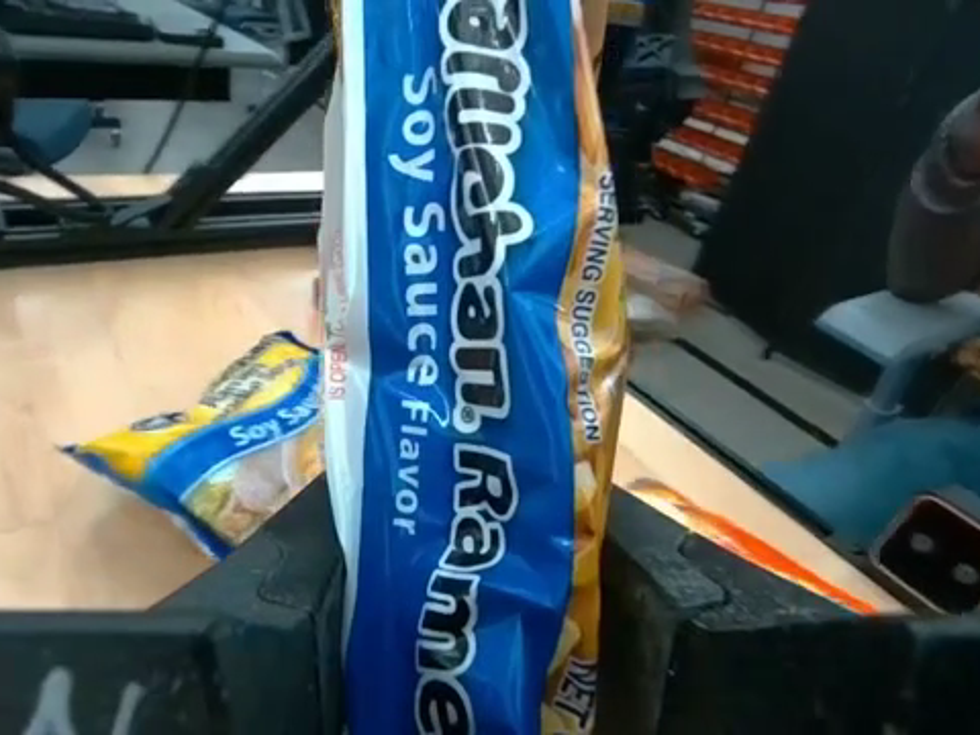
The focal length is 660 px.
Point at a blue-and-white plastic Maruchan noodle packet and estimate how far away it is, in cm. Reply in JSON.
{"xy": [474, 384], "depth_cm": 7.0}
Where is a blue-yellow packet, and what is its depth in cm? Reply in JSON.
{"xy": [219, 460], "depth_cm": 25.0}
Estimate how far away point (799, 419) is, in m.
2.053
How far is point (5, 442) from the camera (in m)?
0.295
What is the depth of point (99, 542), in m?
0.257
